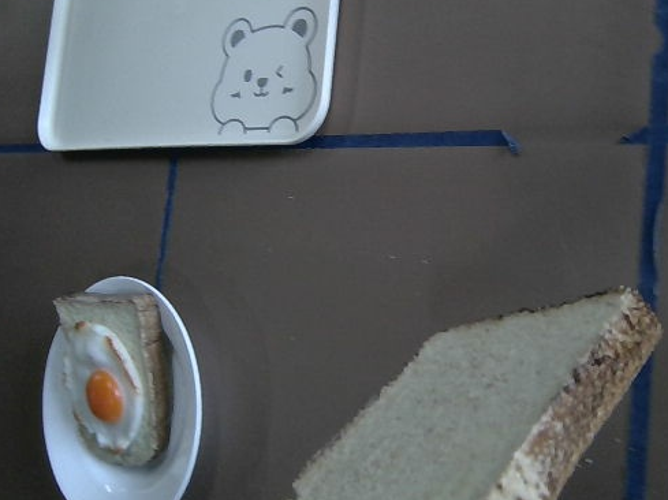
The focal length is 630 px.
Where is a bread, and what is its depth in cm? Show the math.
Pixel: (101, 325)
Edges: (107, 296), (127, 465)
Span in the image = √((127 - 107)² + (465 - 296)²) = 170 px
Physical span ≈ 13.6 cm
Depth = focal length × physical span / span in the image = 630 × 13.6 / 170 = 50.4 cm
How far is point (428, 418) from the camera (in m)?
0.207
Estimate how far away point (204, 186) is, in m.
0.530
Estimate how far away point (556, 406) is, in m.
0.179
